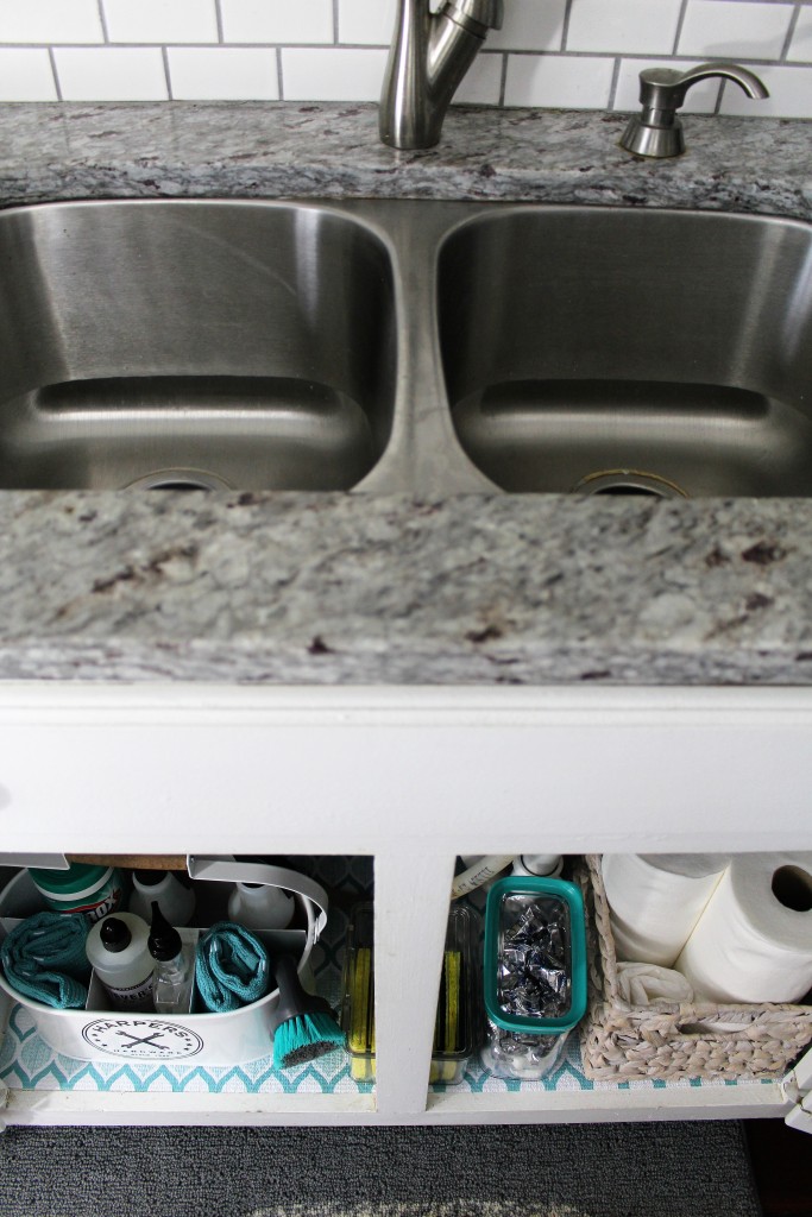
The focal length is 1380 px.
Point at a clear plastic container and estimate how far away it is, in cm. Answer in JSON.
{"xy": [530, 975], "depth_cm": 147.5}
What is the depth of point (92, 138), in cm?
132.6
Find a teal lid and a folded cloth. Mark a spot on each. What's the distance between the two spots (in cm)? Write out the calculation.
Teal lid: pixel (572, 953), depth ≈ 144.0 cm
Folded cloth: pixel (231, 968), depth ≈ 144.7 cm
Offset in the image plane ≈ 35.9 cm
Depth offset = 144.7 − 144.0 = 0.7 cm
Total distance = √(offset in the image plane² + depth offset²) = √(35.9² + 0.7²) = 35.9 cm
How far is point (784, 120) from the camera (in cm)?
139.5
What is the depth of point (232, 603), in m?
0.943
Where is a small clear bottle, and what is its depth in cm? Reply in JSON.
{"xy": [170, 966], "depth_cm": 146.3}
